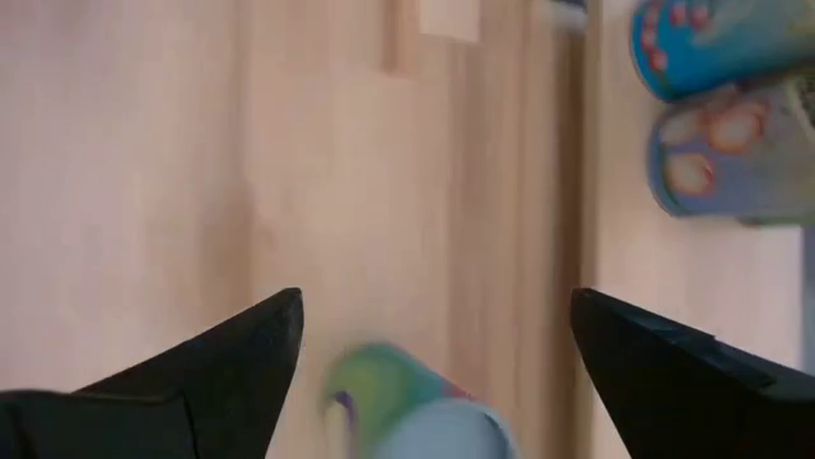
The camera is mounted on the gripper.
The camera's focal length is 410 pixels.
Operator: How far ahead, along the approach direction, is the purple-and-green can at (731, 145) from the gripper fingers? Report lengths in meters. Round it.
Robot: 0.10
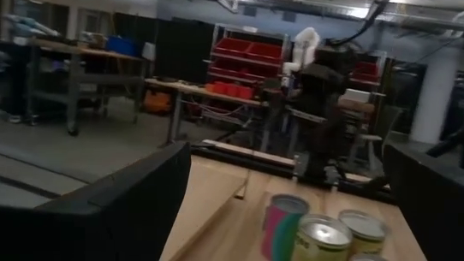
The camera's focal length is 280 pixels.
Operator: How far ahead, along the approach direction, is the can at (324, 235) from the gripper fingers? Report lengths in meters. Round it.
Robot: 0.17
